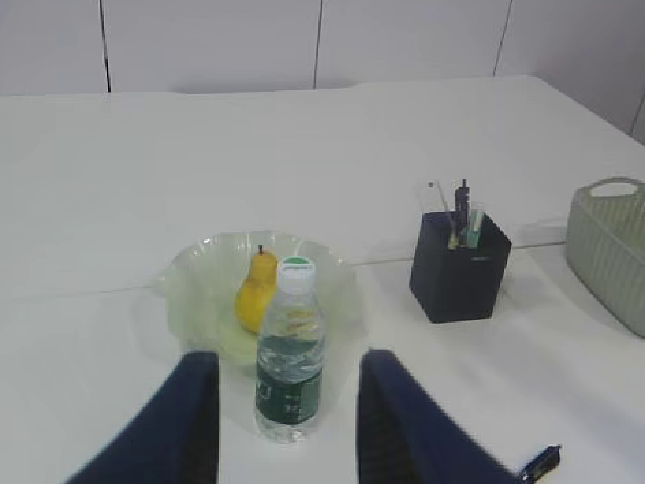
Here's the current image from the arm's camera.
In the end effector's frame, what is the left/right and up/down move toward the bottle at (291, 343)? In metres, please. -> right by 0.008 m; down by 0.219 m
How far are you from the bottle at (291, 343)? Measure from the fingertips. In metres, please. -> about 0.438 m
